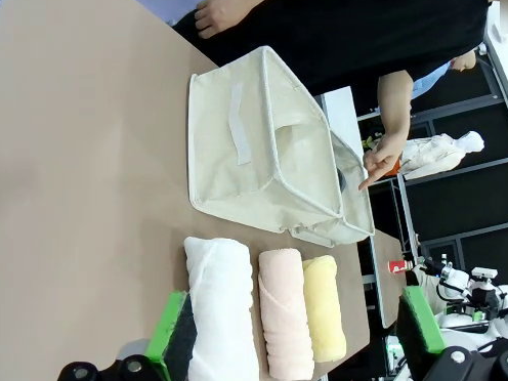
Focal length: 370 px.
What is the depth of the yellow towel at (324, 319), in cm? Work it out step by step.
Actual size ≈ 20.6 cm
Edge pixels: (317, 258), (330, 361)
Size in the image = √((330 - 317)² + (361 - 258)²) = 104 px
Depth = focal length · actual size / size in the image = 370 · 20.6 / 104 = 73.3 cm
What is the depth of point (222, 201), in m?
0.49
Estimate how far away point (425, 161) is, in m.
3.28
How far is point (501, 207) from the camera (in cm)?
360.5
